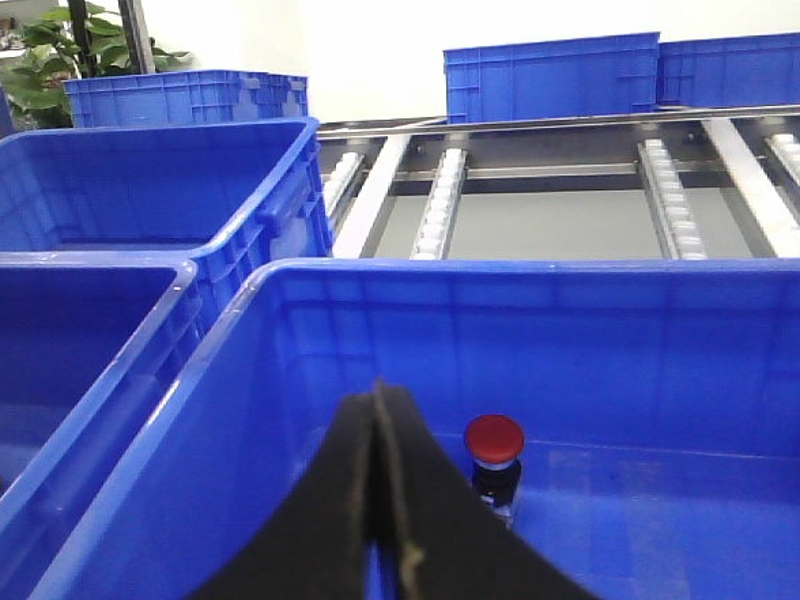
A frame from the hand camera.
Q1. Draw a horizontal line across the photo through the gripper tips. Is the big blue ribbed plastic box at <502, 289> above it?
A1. yes

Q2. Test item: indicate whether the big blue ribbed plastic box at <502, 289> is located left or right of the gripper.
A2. right

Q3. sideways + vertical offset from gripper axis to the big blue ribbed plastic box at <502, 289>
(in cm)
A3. right 9.1; down 10.4

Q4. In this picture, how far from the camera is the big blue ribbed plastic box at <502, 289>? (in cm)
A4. 44.4

